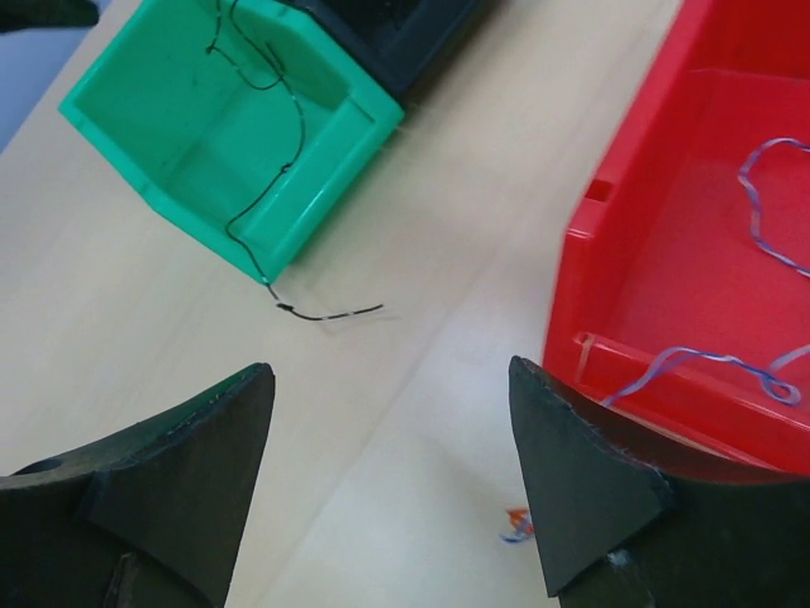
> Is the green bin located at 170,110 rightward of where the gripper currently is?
Nope.
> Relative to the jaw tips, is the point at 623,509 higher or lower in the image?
The point at 623,509 is lower in the image.
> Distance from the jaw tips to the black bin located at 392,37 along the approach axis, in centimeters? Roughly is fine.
About 19 cm, forward only.
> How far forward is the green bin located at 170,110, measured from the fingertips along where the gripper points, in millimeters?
Looks like 242 mm.
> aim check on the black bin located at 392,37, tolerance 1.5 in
Yep.
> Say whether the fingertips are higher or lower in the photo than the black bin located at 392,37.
The fingertips are lower in the photo.
